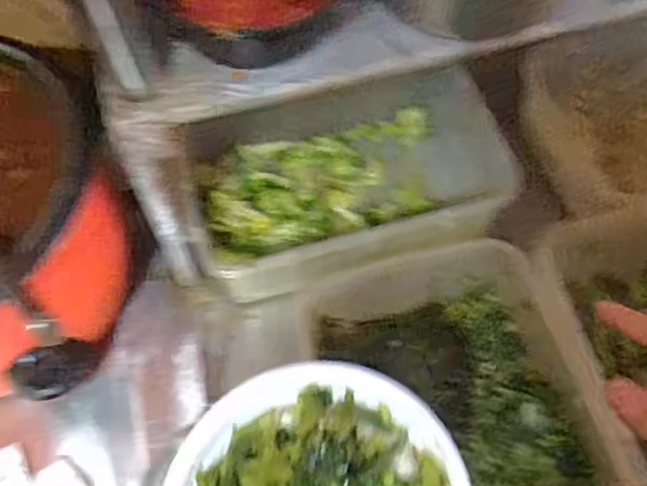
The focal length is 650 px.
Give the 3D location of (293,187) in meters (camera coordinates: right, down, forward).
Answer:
(-0.034, -0.062, 0.724)

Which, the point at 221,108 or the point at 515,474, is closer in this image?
the point at 221,108

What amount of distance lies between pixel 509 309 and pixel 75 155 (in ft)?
1.297

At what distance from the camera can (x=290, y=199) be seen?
715 millimetres

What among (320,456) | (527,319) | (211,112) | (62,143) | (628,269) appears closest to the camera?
(320,456)

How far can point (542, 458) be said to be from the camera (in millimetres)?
522

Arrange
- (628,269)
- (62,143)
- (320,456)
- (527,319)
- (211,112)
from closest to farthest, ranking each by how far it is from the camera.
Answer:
(320,456)
(211,112)
(62,143)
(527,319)
(628,269)

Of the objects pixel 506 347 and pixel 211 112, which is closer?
pixel 211 112

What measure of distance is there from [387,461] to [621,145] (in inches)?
21.62

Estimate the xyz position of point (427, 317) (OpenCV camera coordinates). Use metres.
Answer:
(0.099, 0.071, 0.625)

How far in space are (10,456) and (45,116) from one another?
310 mm

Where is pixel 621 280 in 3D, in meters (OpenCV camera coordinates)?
(0.307, 0.038, 0.677)

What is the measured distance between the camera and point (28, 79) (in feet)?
1.762

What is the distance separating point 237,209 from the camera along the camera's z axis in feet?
2.210

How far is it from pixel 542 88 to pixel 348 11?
1.007 ft

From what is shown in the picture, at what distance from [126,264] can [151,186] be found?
150 mm

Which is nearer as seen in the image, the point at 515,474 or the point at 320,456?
the point at 320,456

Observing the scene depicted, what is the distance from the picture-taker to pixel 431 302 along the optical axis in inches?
24.50

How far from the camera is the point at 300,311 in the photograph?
0.625 m

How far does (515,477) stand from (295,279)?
0.255 meters

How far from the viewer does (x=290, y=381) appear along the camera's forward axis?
39.6 centimetres

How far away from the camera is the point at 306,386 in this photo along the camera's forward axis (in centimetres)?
38.9

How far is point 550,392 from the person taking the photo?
0.539m
